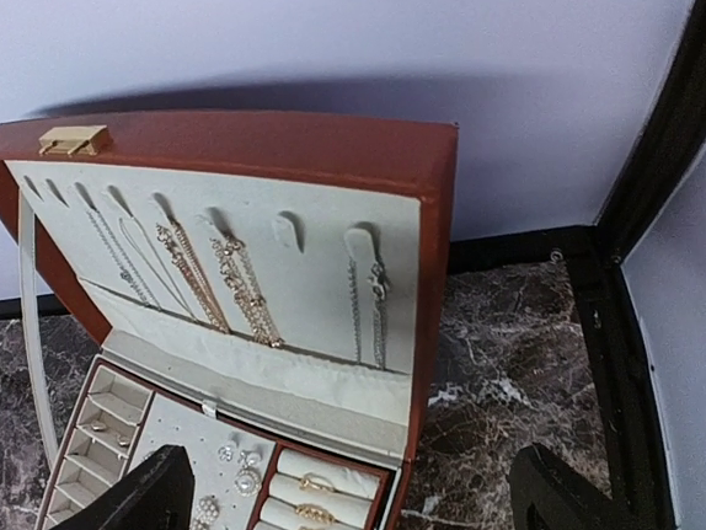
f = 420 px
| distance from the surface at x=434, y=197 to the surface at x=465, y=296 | 0.23 m. |
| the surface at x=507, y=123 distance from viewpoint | 0.23 m. |
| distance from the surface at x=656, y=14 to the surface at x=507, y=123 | 0.11 m. |
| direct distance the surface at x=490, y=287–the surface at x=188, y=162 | 0.25 m. |
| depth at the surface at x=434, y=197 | 0.08 m. |
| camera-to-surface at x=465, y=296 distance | 0.30 m. |
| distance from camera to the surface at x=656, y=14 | 0.15 m. |
